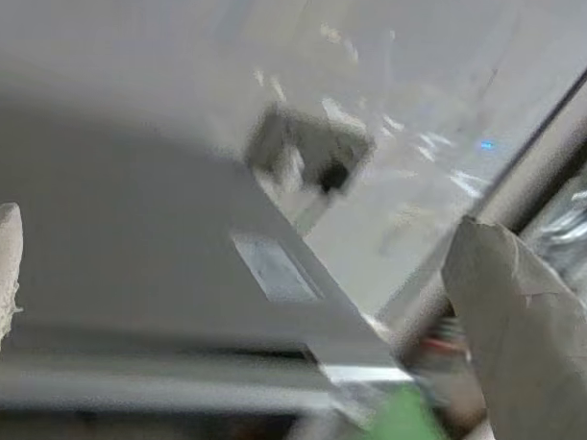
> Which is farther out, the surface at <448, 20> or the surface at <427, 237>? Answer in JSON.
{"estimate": "surface at <427, 237>"}
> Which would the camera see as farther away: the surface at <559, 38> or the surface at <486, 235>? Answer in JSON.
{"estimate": "surface at <559, 38>"}
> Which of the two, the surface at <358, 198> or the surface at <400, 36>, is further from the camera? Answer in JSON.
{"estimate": "surface at <358, 198>"}
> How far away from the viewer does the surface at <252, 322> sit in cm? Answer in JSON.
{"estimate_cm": 47.7}
